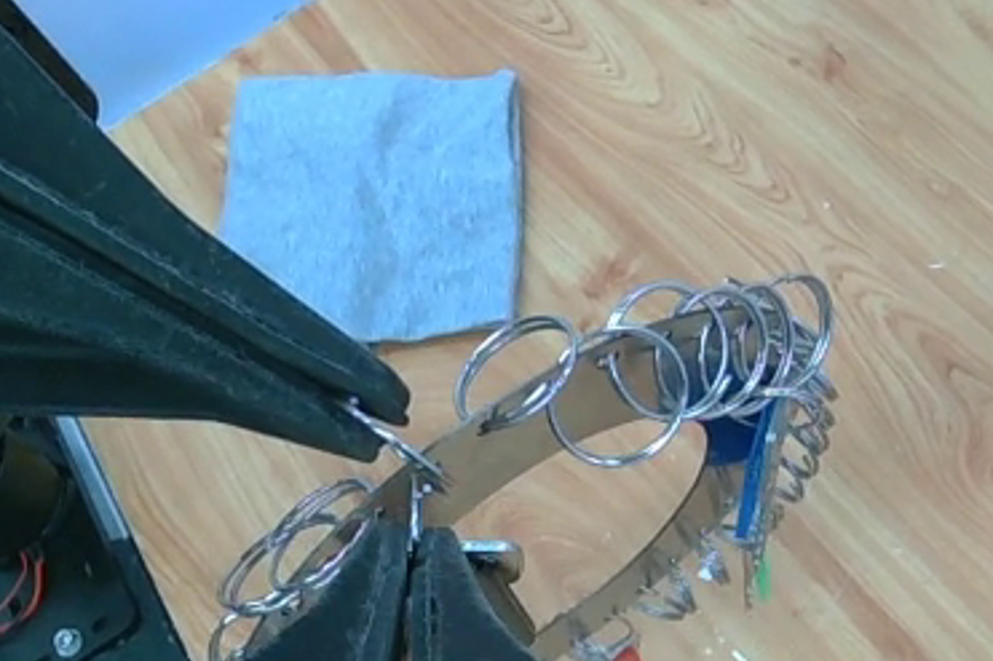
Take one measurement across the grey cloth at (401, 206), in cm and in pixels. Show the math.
True size ~ 17.6 cm
Edge pixels: (225, 210), (519, 204)
Size in pixels = sqrt((519 - 225)**2 + (210 - 204)**2) = 294 px
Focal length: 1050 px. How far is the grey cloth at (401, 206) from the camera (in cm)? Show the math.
Distance = focal length * true size / size in pixels = 1050 * 17.6 / 294 = 62.9 cm
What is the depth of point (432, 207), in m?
0.577
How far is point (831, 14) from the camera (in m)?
0.600
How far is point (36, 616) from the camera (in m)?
0.530
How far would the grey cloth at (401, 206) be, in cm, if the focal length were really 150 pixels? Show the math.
Distance = focal length * true size / size in pixels = 150 * 17.6 / 294 = 9.0 cm
